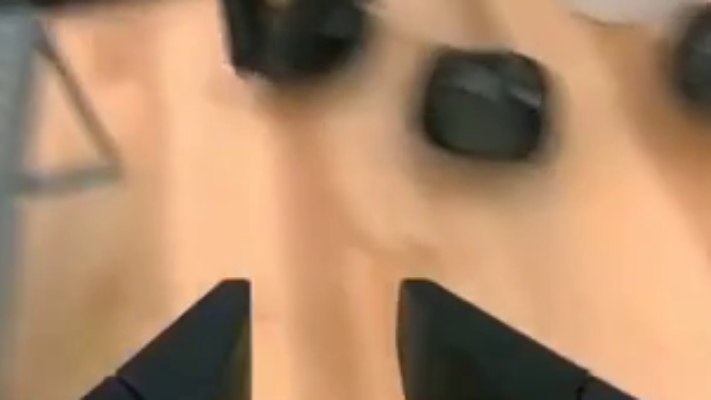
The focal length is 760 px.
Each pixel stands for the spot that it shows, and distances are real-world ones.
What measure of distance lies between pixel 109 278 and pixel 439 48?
0.888ft

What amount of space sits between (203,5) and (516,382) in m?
0.567

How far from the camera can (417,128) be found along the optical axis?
1.628 feet

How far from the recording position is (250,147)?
1.655 feet

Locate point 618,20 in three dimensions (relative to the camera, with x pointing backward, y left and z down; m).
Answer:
(-0.527, -0.172, -0.120)

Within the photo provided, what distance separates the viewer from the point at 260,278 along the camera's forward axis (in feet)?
1.453

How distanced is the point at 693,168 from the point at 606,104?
6.5cm

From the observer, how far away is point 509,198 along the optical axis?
0.456m

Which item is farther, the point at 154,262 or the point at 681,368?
the point at 154,262

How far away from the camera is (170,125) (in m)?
0.526

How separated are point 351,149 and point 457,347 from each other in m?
0.411

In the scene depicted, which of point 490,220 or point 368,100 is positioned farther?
point 368,100

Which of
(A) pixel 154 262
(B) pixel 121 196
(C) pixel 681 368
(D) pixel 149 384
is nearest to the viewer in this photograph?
(D) pixel 149 384

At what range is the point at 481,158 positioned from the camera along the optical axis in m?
0.474

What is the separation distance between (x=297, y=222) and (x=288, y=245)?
0.056 feet

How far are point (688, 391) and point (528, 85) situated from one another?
18.5cm

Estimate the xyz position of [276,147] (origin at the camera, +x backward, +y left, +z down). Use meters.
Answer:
(-0.501, 0.053, -0.035)

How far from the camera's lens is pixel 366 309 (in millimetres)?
424

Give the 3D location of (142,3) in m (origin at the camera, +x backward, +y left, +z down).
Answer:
(-0.611, 0.176, -0.163)

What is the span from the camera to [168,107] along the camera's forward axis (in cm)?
53.7

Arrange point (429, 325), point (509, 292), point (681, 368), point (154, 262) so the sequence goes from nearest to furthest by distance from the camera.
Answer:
point (429, 325), point (681, 368), point (509, 292), point (154, 262)

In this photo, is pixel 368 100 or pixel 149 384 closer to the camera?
pixel 149 384

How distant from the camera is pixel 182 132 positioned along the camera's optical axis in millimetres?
520
